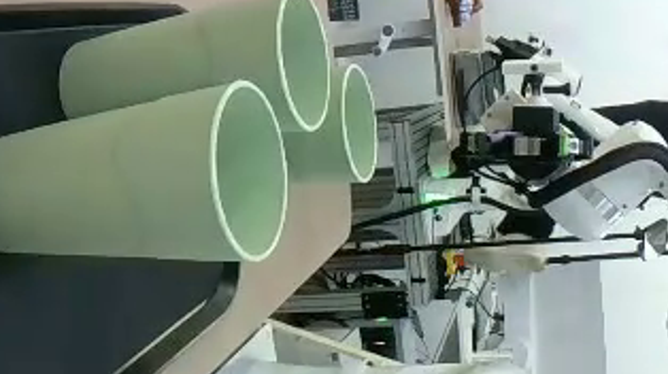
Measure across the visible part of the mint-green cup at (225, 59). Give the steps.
Physical size: about 16.9 cm
Edges: (64, 59), (328, 59)
Size in the image = 328 - 64 = 264 px
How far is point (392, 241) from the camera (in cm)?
246.3
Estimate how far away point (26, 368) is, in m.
0.415
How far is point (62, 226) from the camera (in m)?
0.362
